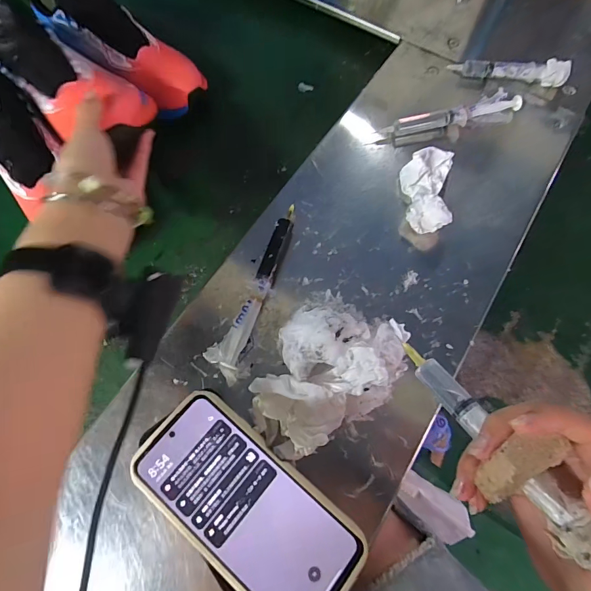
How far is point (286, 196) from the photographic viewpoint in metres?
0.396

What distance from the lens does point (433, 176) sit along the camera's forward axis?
386 millimetres

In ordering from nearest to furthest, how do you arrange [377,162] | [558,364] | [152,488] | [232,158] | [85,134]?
[152,488], [85,134], [377,162], [232,158], [558,364]

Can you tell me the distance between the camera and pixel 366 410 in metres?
0.310

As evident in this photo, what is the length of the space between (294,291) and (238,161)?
201 millimetres

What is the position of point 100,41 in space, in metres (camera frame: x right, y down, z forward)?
(-0.219, -0.286, 0.419)

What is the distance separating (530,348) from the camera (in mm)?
1101

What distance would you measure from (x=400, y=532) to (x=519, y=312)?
939 mm

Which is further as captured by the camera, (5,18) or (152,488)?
(5,18)

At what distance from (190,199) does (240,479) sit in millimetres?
307

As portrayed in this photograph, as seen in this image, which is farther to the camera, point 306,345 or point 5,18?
point 5,18

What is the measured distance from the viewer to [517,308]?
42.83 inches

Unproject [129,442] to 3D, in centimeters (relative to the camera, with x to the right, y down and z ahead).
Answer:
(-13.5, 12.0, 30.4)

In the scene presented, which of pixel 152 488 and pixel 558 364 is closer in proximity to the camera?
pixel 152 488

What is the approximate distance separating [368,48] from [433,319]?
401 mm

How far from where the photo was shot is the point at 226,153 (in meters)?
0.458

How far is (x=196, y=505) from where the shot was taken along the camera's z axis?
26.9 centimetres

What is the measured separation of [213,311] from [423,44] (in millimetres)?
429

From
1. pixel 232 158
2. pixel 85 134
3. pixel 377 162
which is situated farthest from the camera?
pixel 232 158

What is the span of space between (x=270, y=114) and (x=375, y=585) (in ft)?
1.702

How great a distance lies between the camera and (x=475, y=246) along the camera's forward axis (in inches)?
14.77

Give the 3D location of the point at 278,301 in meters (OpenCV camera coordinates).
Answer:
(-0.016, 0.006, 0.346)

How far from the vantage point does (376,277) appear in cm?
35.9
